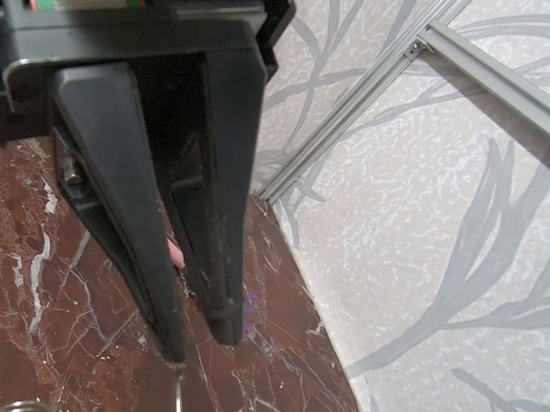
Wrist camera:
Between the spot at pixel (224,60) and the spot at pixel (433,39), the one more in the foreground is the spot at pixel (224,60).
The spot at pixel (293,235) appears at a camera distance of 83.6 centimeters.
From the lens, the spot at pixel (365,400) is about 62.6 centimeters away.
